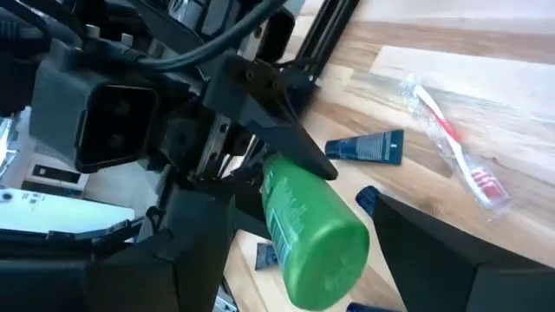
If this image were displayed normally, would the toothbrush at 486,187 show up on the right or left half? right
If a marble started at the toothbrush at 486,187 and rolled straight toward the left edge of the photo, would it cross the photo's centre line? yes
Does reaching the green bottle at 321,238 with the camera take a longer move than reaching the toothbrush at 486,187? no
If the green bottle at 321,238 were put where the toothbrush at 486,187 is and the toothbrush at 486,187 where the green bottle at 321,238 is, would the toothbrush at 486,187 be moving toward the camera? yes
